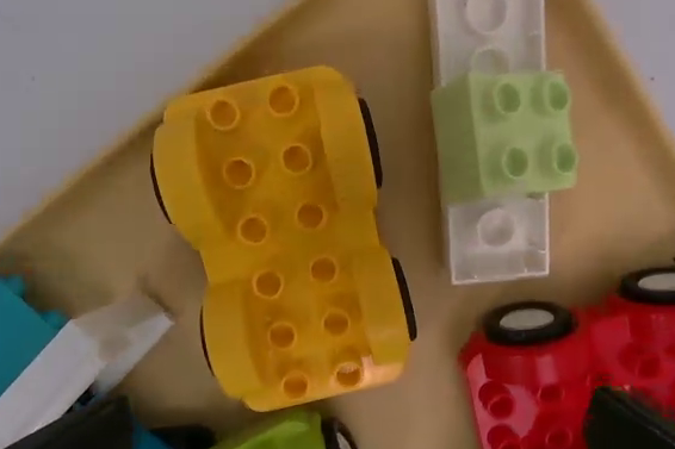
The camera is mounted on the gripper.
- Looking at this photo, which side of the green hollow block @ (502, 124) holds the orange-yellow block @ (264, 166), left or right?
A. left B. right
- A.
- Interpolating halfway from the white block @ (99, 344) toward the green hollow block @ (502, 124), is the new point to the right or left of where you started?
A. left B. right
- B.
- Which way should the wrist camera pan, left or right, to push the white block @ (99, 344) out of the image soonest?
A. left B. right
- B.
